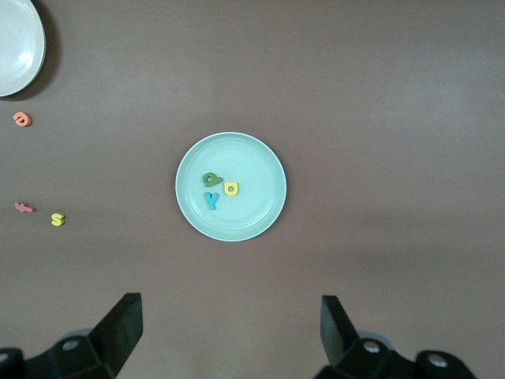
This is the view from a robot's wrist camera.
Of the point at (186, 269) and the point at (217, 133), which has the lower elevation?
The point at (186, 269)
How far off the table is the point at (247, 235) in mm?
20 millimetres
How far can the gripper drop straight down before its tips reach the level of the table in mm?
414 millimetres
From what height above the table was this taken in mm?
565 millimetres
